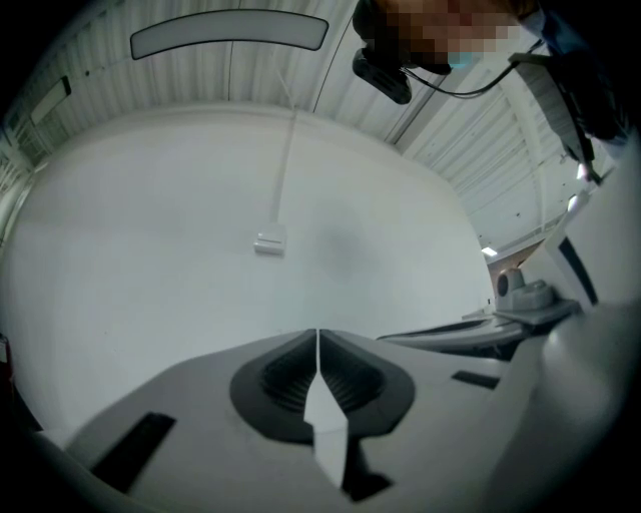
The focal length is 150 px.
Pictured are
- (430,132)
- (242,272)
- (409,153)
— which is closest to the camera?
(242,272)

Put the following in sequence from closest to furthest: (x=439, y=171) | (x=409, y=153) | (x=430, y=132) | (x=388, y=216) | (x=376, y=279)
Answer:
(x=376, y=279)
(x=388, y=216)
(x=430, y=132)
(x=409, y=153)
(x=439, y=171)

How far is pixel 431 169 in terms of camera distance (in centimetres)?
138.7

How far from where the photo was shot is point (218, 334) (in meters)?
0.330

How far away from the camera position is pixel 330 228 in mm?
561

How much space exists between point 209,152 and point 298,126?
585 mm

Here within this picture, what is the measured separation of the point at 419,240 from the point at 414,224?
103 mm

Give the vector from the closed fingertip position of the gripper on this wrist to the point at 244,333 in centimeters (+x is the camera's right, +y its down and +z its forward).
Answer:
(-21.2, 15.1, 24.4)

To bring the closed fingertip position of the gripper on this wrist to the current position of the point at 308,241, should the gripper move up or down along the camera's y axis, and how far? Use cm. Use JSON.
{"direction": "up", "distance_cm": 10.4}

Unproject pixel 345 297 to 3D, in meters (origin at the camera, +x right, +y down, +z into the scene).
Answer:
(0.079, 0.133, 0.485)

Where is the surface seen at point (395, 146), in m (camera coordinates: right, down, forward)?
(0.723, -1.077, 1.197)

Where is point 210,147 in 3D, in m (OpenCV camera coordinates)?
(-0.522, -0.518, 0.528)

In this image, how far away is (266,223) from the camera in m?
0.434

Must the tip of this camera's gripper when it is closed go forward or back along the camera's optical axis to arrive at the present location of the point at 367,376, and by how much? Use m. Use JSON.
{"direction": "back", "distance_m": 0.053}

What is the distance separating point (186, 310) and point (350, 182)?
0.825 m

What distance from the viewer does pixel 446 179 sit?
1.486m

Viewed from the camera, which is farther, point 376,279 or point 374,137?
point 374,137

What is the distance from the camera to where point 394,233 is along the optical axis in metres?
0.674

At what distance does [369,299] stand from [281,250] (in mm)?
337

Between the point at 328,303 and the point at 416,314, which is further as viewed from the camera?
the point at 416,314

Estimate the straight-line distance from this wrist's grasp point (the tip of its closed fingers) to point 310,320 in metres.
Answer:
0.344

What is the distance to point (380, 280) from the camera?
0.553 metres

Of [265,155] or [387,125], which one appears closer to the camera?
[265,155]

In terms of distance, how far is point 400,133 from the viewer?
3.536 feet

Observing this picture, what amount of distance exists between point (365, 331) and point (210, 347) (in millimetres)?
460

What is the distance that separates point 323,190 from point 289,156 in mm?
255

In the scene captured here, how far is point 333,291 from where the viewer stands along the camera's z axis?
479 mm
